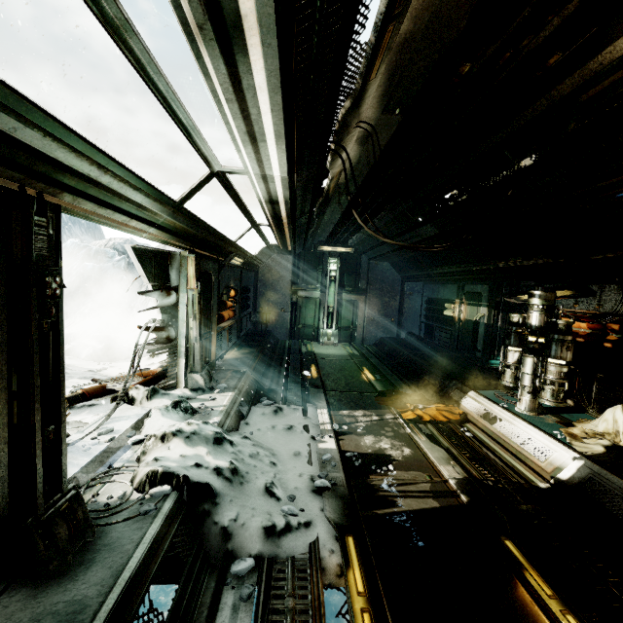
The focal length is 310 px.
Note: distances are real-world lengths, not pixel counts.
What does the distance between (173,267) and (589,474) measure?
7365mm

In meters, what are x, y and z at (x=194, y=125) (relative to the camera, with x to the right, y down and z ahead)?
(-1.07, -1.71, 2.85)

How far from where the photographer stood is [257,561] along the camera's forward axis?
296 cm

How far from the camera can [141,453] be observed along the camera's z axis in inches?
147

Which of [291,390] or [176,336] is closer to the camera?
[176,336]

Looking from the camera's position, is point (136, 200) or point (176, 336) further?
point (176, 336)

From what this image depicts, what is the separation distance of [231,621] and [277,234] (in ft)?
25.7

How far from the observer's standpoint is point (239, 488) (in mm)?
3582

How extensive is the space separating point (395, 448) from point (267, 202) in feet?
15.7

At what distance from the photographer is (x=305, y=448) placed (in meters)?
5.05

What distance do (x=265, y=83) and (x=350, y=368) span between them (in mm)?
9130

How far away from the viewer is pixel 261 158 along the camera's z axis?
3510 millimetres

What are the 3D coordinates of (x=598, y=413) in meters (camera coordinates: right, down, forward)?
(5.25, 1.86, 5.71)

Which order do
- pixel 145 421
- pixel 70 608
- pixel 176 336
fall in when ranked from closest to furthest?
pixel 70 608 → pixel 145 421 → pixel 176 336

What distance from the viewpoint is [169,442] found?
12.6ft

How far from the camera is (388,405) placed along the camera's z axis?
708 centimetres

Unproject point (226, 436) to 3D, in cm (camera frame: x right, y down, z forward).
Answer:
(-119, 175, 436)

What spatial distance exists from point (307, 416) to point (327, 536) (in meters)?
3.02

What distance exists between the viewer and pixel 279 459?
4.56 metres

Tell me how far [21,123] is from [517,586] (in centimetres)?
526

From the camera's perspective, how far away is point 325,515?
3600mm

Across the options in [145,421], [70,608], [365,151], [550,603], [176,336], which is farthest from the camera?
[176,336]

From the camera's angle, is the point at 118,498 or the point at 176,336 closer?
the point at 118,498
